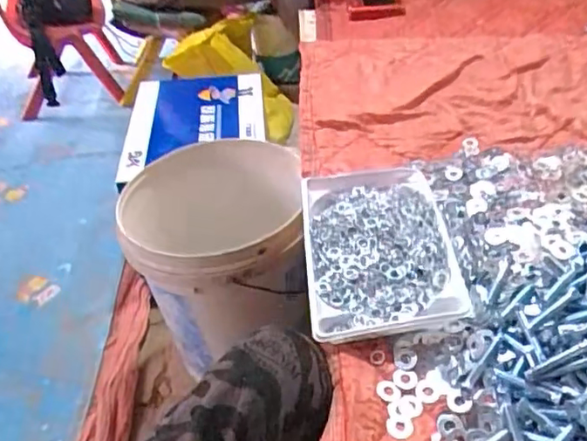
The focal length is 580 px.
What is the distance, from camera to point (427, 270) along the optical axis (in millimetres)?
583

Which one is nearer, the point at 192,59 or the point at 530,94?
the point at 530,94

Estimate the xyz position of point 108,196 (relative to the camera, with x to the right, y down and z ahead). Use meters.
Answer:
(-0.420, -0.053, 1.369)

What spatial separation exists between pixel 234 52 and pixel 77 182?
477 millimetres

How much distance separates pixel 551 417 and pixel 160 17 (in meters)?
1.163

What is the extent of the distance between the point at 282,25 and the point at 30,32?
22.91 inches

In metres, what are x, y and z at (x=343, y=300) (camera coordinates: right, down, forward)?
(0.050, 0.080, 0.579)

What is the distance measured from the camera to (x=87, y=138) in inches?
58.86

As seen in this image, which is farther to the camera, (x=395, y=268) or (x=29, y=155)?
(x=29, y=155)

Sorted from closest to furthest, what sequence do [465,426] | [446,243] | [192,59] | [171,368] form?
[465,426] → [446,243] → [171,368] → [192,59]

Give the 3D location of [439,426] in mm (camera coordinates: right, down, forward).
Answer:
(125, 176, 487)

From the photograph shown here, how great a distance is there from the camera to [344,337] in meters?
0.545

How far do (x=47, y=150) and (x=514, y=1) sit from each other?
3.626ft

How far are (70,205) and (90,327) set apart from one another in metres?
0.325

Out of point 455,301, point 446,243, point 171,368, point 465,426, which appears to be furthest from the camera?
point 171,368

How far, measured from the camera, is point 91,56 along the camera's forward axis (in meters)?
1.518

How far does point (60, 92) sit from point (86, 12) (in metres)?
0.215

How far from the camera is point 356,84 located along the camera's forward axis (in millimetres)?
866

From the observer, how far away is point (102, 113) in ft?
5.034

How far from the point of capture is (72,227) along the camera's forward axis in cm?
132.0

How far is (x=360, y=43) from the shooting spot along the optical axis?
3.090 ft

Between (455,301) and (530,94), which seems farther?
(530,94)

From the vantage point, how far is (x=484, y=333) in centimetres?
52.6
